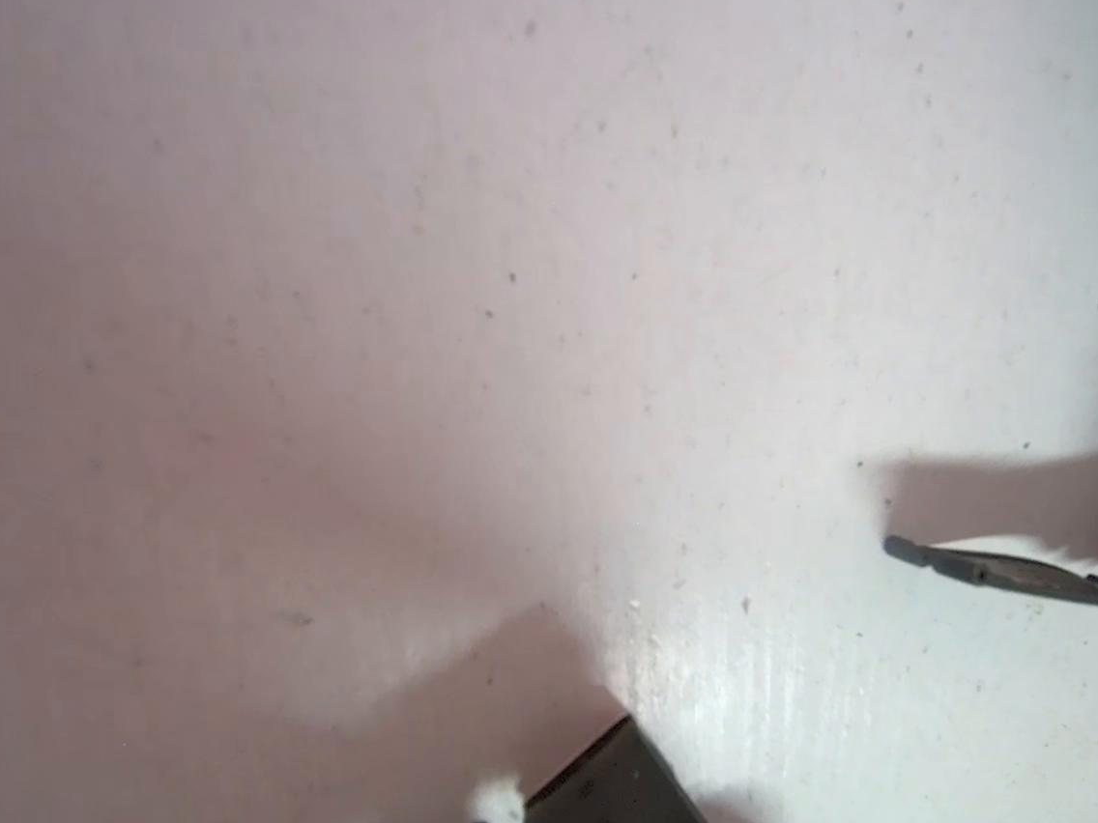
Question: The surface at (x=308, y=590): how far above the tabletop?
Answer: 0.0 in.

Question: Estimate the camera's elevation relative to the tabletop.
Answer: 3.3 in.

